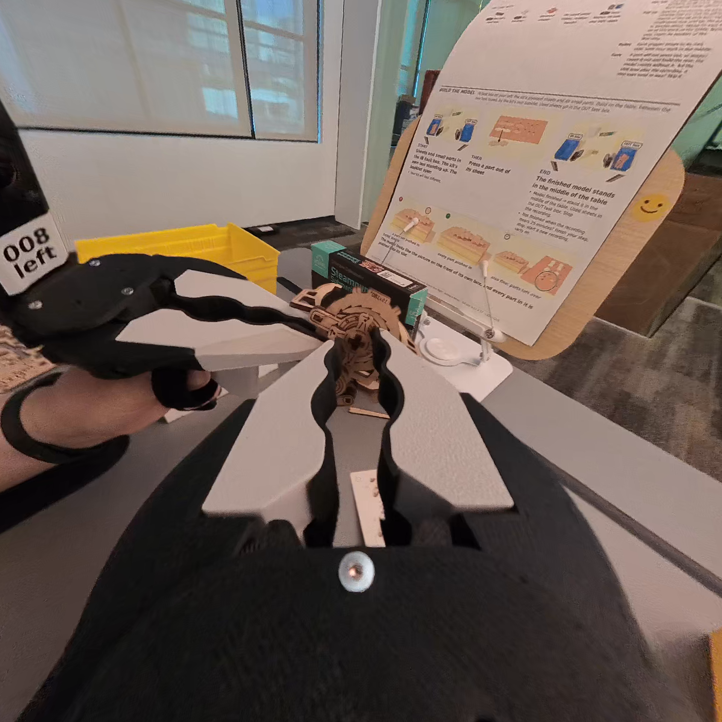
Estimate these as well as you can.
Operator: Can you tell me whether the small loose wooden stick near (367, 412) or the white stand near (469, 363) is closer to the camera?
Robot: the small loose wooden stick
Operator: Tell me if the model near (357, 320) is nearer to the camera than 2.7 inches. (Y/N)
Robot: N
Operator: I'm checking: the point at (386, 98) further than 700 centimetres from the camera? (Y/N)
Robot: N
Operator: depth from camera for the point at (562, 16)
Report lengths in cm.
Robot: approximately 33.1 centimetres
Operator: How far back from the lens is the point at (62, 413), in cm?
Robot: approximately 18.9 centimetres
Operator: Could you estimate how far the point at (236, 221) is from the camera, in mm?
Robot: approximately 2858 millimetres
